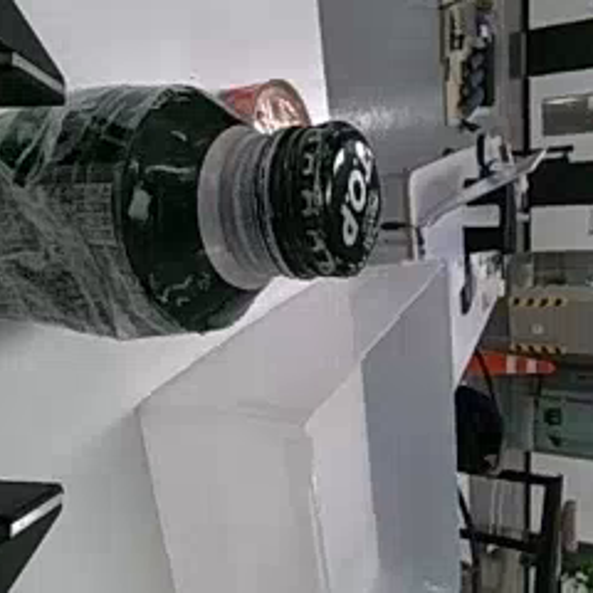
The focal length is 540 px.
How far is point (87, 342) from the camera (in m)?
0.218
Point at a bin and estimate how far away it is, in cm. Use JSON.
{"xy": [228, 433], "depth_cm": 21.9}
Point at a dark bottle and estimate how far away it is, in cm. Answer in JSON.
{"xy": [80, 211], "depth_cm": 12.7}
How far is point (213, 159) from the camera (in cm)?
12.6
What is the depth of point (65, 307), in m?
0.151
